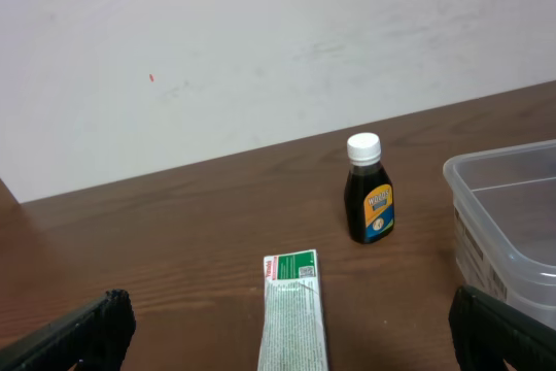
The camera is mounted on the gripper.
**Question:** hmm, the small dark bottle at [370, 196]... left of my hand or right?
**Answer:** right

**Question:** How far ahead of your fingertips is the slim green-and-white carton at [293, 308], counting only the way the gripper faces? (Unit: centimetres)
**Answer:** 12.3

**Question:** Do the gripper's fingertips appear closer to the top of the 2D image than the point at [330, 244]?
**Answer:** no

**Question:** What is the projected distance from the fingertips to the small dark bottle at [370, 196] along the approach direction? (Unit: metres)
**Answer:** 0.212

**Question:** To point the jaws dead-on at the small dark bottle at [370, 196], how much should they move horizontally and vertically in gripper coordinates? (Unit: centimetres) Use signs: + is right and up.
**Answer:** [8.3, -7.6]

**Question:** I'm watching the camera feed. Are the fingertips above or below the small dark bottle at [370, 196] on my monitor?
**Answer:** below

